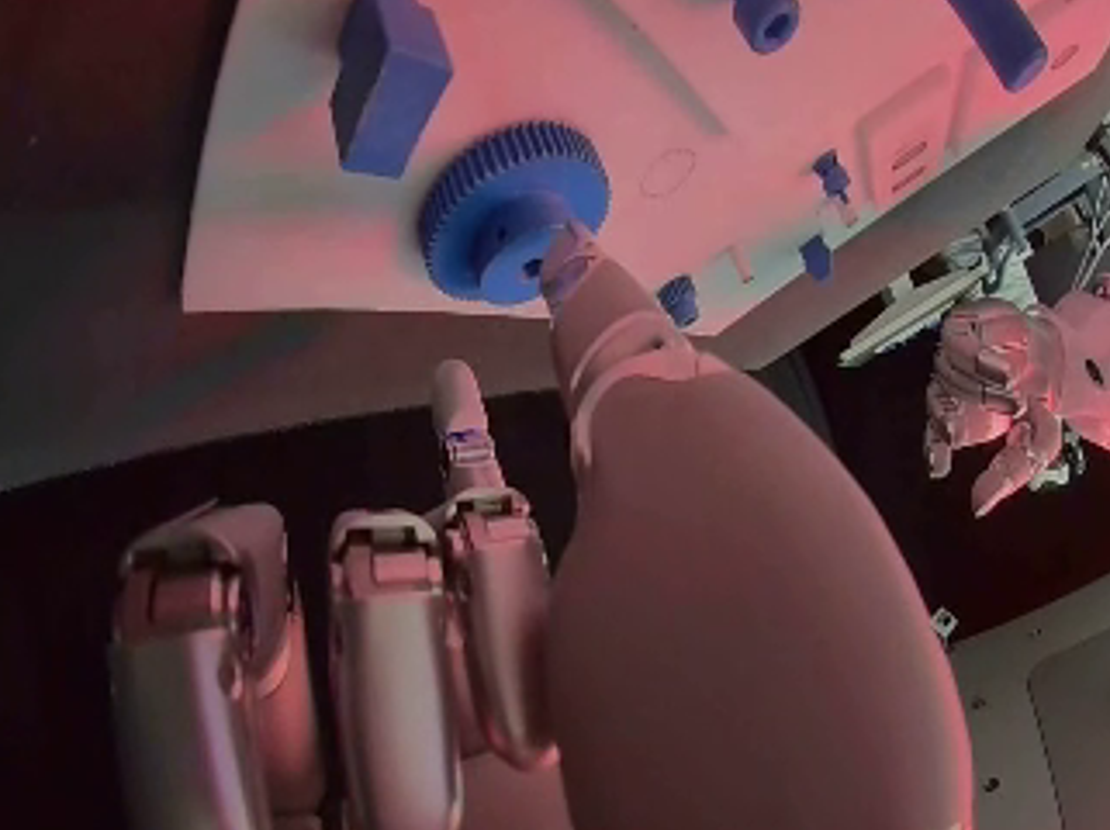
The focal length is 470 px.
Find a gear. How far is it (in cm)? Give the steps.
Location: (513, 209)
Opposite edges: (439, 288), (580, 131)
Size in the image = sqrt((580 - 439)^2 + (288 - 131)^2) = 211 px
Physical size: about 5.6 cm
Distance = focal length * physical size / size in the image = 470 * 5.6 / 211 = 12.5 cm
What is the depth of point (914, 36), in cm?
11.7
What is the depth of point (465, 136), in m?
0.107
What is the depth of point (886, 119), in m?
0.165
